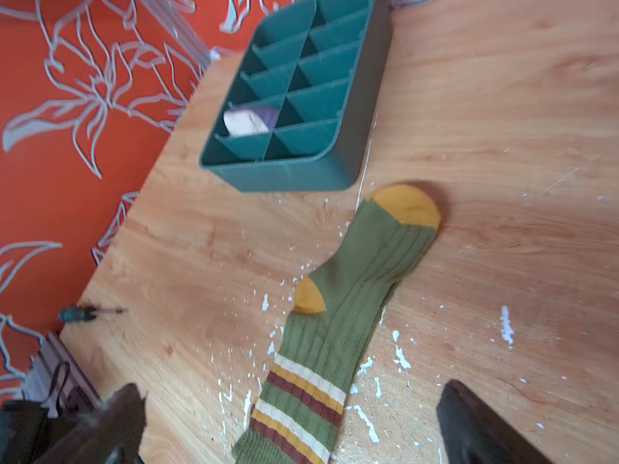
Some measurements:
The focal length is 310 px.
**Question:** I need to line up with the purple sock. How far sideways? Use a full sentence.
**Answer:** For the fingers to line up with the purple sock, the hand should shift 2.3 inches left.

**Question:** how far till the fingertips are even with the green tray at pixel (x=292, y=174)
Use a full sentence.
**Answer:** To be level with the green tray, the gripper must still advance 12.2 inches.

**Question:** How far should the fingers shift up or down, in the wrist frame, to be in line with the purple sock? Use a full sentence.
**Answer:** In the end effector frame, the vertical misalignment between the approach axis and the purple sock is 0.3 inches up.

**Question:** How far away along the pointing direction is the purple sock from the gripper fingertips? Use a full sentence.
**Answer:** In the pointing direction, the distance still to close between the jaws and the purple sock is 15.9 inches.

